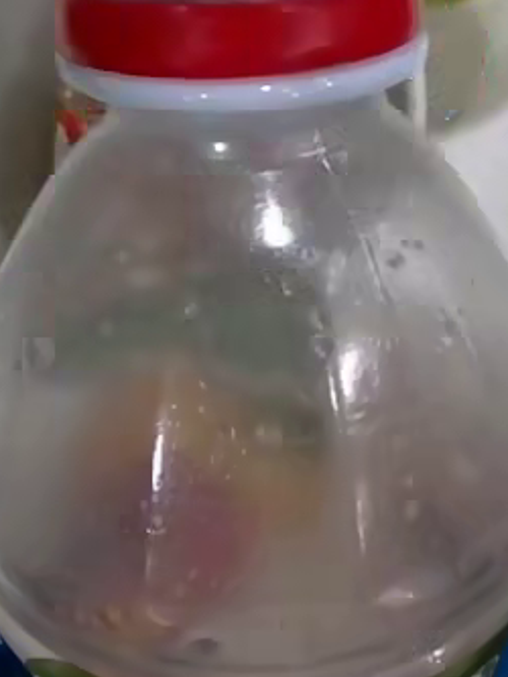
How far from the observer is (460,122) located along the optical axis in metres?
0.477

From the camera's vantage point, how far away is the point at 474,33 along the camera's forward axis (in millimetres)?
485

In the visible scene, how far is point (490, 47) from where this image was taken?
0.483 meters

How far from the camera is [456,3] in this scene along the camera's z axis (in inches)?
19.15

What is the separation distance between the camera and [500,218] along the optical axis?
1.531ft

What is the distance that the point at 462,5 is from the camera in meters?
0.487
